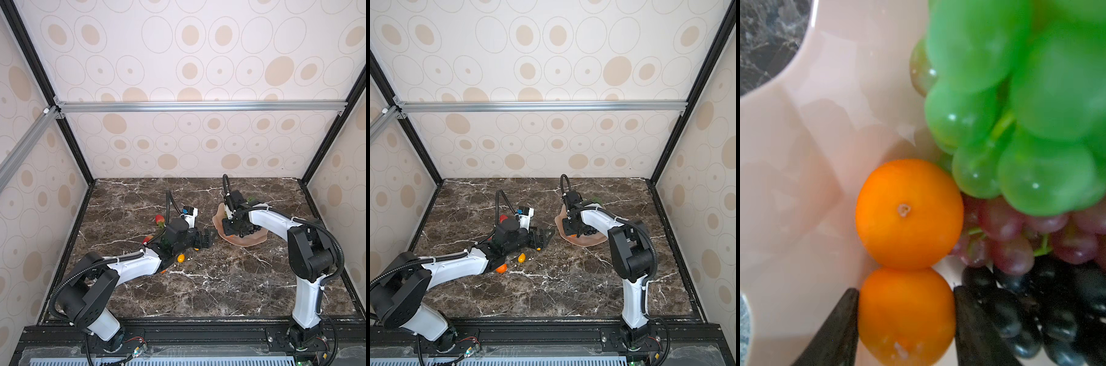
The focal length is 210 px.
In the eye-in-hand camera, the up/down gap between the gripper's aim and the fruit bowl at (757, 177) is 58 millimetres up.
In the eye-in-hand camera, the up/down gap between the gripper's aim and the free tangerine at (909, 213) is 45 millimetres up.
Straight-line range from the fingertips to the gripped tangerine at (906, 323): 19 millimetres.
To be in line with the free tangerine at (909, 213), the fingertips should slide 2 millimetres right.
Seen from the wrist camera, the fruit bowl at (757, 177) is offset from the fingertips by 48 millimetres left.
